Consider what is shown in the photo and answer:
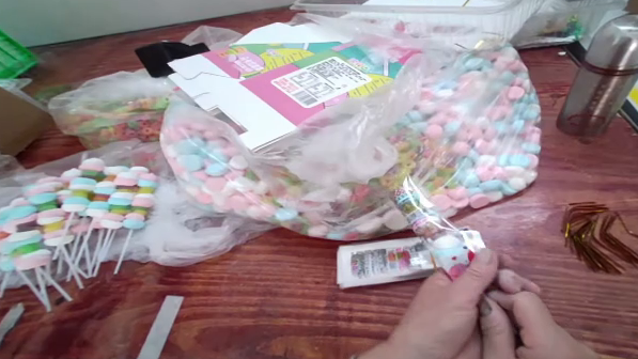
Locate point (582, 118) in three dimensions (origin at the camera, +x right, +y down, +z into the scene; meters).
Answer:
(0.357, -0.108, 0.398)

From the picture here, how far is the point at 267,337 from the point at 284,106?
0.35 metres

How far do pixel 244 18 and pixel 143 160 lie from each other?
811mm

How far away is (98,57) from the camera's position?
1.10 m

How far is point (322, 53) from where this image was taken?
0.49 m

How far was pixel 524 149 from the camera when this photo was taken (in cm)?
39.9

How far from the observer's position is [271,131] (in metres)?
0.41

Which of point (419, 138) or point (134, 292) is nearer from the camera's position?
point (419, 138)

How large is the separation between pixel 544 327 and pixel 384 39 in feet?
1.48

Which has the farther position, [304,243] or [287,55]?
[287,55]

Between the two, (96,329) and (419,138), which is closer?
(419,138)

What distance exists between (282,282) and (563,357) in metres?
0.29

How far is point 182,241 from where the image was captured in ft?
1.57

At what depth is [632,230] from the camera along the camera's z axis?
12.90 inches

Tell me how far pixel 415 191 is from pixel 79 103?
64.0 cm

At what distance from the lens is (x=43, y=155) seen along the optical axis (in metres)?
0.82

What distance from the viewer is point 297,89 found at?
45.0cm

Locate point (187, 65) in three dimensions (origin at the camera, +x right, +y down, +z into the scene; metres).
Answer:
(-0.185, -0.220, 0.499)

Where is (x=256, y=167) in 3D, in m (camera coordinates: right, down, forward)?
(-0.067, -0.020, 0.393)

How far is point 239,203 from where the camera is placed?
441 millimetres

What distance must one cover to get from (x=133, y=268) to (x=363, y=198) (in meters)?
0.34
